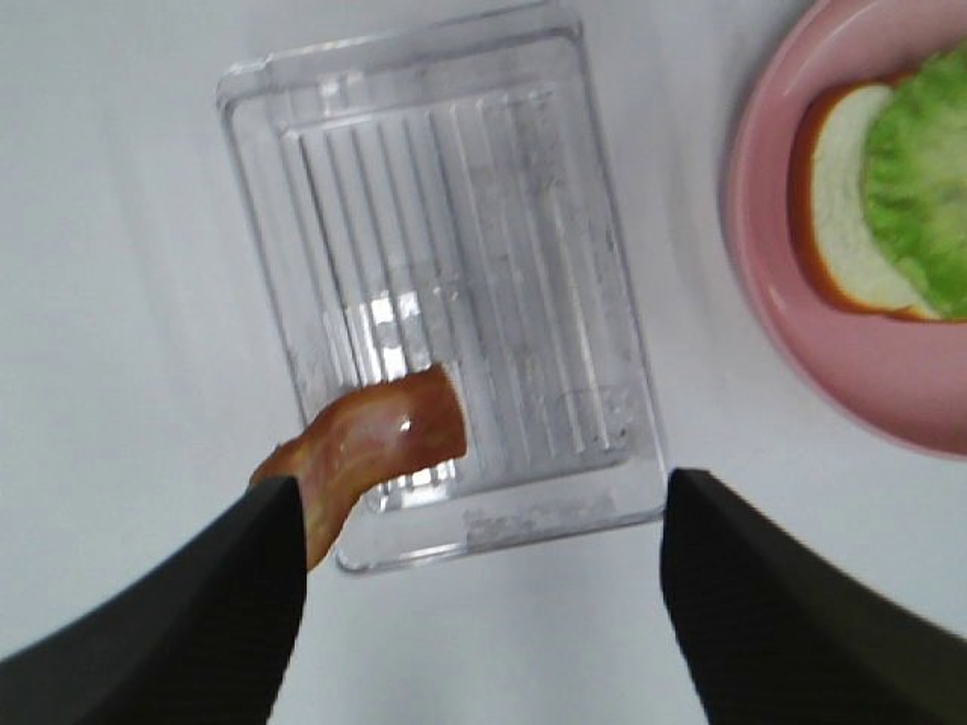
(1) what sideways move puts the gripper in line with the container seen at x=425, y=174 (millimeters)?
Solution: 20 millimeters left
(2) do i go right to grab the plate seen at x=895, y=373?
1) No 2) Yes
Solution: 2
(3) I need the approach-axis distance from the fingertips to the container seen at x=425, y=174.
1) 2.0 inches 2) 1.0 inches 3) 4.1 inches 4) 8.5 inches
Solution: 4
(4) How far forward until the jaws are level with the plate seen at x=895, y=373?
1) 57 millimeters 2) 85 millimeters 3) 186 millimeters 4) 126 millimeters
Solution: 3
